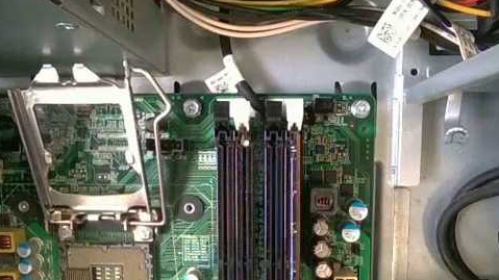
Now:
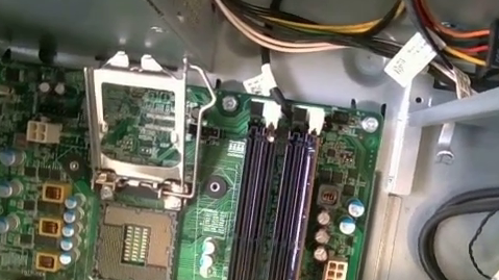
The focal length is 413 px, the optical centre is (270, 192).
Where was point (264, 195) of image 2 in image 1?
[247, 209]
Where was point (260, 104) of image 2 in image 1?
[226, 104]
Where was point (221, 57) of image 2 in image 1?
[175, 55]
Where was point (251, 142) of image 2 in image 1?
[223, 149]
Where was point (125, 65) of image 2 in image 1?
[55, 80]
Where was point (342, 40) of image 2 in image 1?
[312, 13]
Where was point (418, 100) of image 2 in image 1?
[413, 72]
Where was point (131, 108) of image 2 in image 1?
[79, 130]
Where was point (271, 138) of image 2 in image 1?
[245, 142]
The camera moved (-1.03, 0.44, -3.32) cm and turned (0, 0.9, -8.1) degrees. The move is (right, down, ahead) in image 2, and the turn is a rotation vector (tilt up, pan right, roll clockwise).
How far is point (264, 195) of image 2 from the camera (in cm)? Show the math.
Match in image 1: (247, 209)
Lens distortion: small
Without the rotation = (247, 209) rotated by (0, -0.9, 8.1) degrees = (238, 205)
Disparity in x = 238 - 264 = -26 px
Pixels from centre = 238 - 270 = -32 px
Depth = (focal length · move right - pixels from centre · move ahead) / disparity = (413 · (-1.03) - (-32) · (-3.32)) / (-26) = (-425.39 - 106.24) / (-26) = -531.63 / (-26) = 20.4 cm
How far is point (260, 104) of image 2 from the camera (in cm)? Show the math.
Match in image 1: (226, 104)
Lens distortion: small
Without the rotation = (226, 104) rotated by (0, -0.9, 8.1) degrees = (232, 98)
Disparity in x = 232 - 260 = -28 px
Pixels from centre = 232 - 270 = -38 px
Depth = (focal length · move right - pixels from centre · move ahead) / disparity = (413 · (-1.03) - (-38) · (-3.32)) / (-28) = (-425.39 - 126.16) / (-28) = -551.55 / (-28) = 19.7 cm
